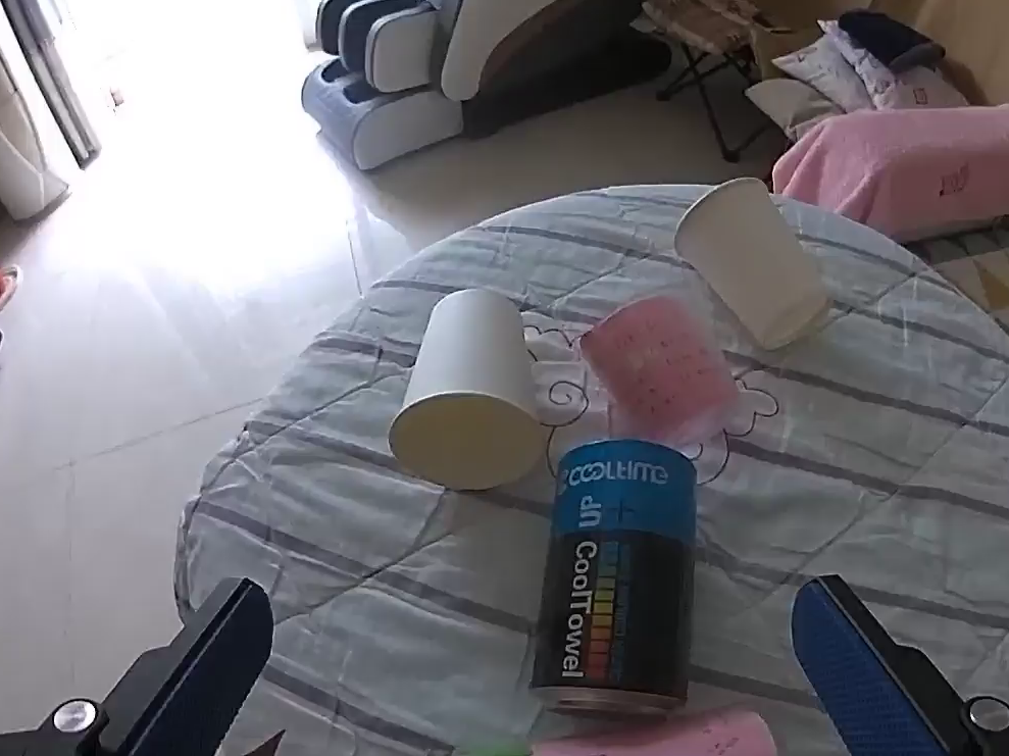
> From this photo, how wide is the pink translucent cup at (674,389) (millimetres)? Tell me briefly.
59 mm, roughly.
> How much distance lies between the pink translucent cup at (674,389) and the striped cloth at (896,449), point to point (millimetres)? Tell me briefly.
About 150 mm apart.
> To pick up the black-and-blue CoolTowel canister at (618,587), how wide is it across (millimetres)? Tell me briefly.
Around 60 mm, I'd say.
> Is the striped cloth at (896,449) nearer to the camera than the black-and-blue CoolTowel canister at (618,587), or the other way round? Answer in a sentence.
The black-and-blue CoolTowel canister is the nearer one.
